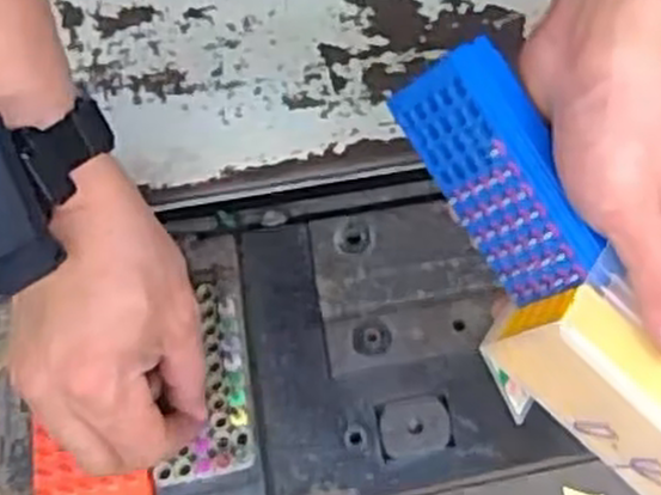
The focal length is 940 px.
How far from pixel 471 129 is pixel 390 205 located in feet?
0.597

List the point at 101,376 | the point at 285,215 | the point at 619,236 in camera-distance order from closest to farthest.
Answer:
the point at 619,236 → the point at 101,376 → the point at 285,215

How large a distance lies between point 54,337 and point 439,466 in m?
0.210

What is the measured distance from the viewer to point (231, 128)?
523 millimetres

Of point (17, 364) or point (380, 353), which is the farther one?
point (380, 353)

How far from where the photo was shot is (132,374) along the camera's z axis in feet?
1.401

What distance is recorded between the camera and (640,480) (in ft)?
1.328

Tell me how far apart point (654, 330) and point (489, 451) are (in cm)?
17.1

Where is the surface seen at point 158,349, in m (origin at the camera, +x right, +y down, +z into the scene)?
(-0.076, 0.045, 0.446)

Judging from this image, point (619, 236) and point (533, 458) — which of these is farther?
point (533, 458)

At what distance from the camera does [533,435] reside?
1.670 feet

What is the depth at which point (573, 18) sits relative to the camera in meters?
0.354

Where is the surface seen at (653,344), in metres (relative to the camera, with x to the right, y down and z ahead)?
(0.129, 0.039, 0.368)

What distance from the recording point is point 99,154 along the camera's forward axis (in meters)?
0.430

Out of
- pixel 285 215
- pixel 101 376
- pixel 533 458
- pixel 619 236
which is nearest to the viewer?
pixel 619 236

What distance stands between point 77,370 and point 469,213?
0.178m

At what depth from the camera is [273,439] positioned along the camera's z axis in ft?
1.695

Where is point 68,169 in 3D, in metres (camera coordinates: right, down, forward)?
(-0.111, -0.035, 0.416)

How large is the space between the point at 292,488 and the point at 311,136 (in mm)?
185

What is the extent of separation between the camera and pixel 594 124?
34.6 centimetres

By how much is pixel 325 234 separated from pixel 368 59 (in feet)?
0.343

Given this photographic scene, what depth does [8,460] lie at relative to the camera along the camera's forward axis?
554 millimetres
